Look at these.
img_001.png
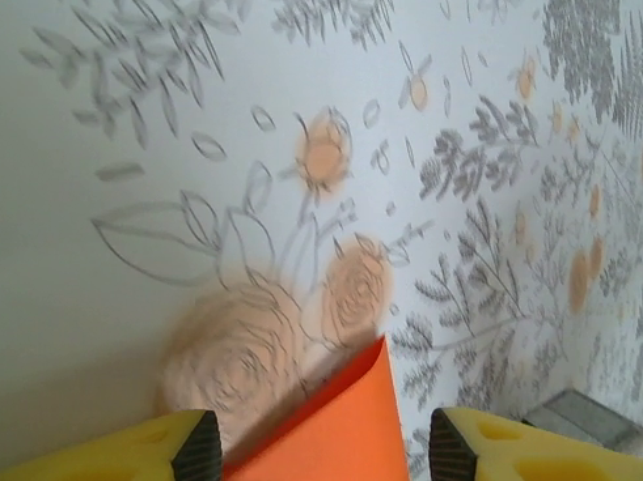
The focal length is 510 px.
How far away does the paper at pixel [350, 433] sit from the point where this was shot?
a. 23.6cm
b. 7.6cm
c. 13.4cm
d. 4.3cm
c.
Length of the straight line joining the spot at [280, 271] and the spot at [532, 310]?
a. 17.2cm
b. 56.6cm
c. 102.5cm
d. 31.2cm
a.
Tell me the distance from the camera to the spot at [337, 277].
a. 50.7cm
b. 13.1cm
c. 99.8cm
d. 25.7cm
b.
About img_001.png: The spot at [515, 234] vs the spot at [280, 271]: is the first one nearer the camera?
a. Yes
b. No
b.
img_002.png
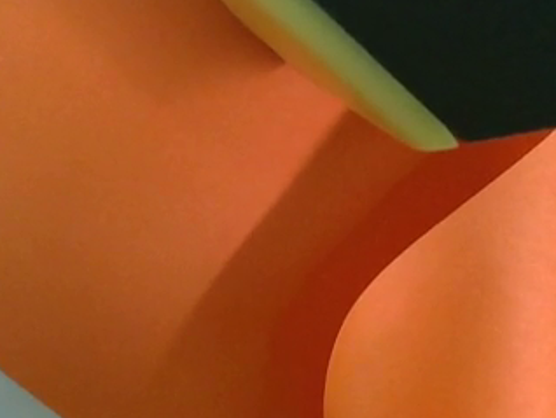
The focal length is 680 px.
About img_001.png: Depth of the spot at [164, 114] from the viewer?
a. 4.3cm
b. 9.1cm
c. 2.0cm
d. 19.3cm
b.
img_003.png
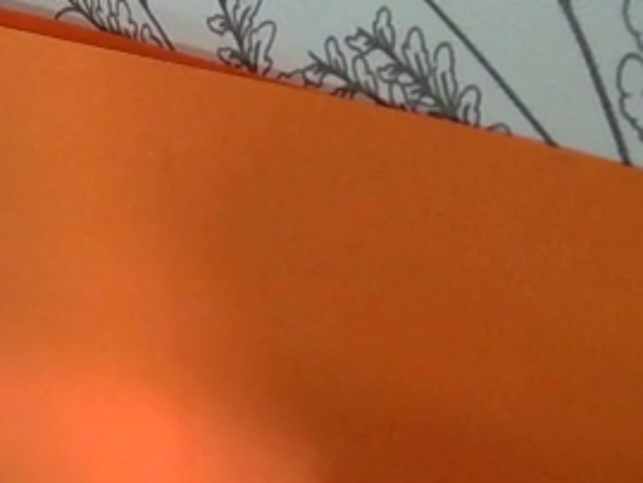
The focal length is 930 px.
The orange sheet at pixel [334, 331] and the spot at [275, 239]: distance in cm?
0.9cm.
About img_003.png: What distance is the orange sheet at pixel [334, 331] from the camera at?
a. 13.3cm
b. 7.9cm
b.
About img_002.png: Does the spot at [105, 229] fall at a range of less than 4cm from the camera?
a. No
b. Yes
a.
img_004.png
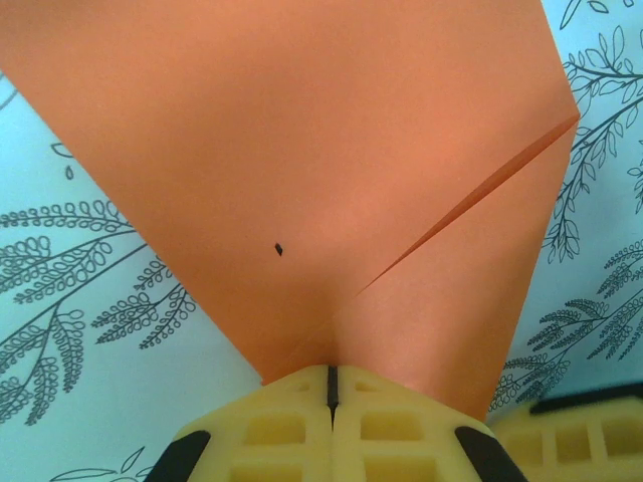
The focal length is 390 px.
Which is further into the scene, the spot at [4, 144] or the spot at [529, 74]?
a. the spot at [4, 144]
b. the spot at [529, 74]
b.
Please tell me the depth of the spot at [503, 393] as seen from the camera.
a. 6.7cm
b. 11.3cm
b.
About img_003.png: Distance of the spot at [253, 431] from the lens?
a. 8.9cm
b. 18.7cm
a.
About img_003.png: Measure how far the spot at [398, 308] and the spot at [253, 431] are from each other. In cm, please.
2.4cm.
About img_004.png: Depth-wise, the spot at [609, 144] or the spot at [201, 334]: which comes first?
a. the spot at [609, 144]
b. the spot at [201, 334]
b.
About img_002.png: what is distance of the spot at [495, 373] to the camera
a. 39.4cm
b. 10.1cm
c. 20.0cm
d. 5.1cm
b.
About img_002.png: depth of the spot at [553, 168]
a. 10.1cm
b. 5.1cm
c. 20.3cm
a.
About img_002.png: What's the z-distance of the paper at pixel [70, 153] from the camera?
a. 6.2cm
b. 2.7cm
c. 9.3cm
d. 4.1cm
c.
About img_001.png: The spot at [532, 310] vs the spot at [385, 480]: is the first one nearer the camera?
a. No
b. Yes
a.
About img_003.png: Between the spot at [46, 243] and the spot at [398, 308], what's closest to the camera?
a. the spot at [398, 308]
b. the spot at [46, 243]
a.
